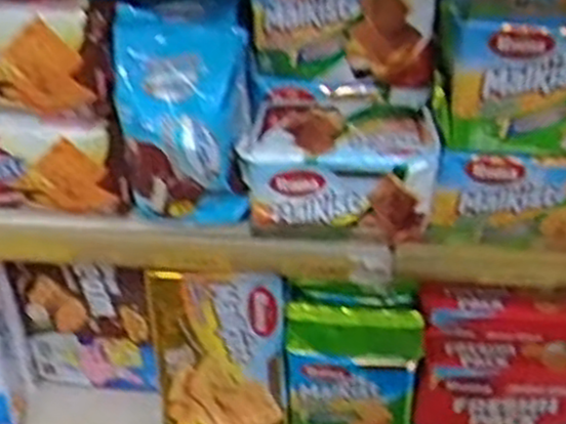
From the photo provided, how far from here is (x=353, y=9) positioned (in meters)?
0.48

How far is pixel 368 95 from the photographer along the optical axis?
20.11 inches

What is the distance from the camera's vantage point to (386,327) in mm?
617

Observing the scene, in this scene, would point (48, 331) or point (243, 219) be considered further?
point (48, 331)

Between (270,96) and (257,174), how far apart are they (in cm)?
7.1

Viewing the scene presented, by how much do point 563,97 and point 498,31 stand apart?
5.6 cm

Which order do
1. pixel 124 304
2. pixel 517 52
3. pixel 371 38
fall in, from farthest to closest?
pixel 124 304 → pixel 371 38 → pixel 517 52

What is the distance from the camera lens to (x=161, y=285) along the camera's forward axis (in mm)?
609

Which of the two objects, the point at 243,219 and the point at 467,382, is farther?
the point at 467,382

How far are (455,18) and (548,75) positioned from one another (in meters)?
0.06

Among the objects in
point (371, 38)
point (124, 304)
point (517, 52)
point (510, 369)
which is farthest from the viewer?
point (124, 304)

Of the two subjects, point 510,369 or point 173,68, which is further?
point 510,369

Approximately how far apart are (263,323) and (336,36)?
230mm

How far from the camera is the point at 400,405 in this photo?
0.63 m

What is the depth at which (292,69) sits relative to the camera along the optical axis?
51.3 centimetres

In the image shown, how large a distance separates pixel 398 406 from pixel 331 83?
274mm

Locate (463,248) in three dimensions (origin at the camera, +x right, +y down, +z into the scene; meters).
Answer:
(0.114, 0.023, 0.495)

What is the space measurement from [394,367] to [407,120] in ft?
0.66

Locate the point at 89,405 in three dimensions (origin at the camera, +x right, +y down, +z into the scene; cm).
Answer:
(-17.5, 17.5, 72.3)

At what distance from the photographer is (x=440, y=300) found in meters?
0.64

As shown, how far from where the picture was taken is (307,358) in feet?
1.99

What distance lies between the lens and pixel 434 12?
474mm

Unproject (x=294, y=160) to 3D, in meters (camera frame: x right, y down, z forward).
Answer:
(0.007, -0.030, 0.465)
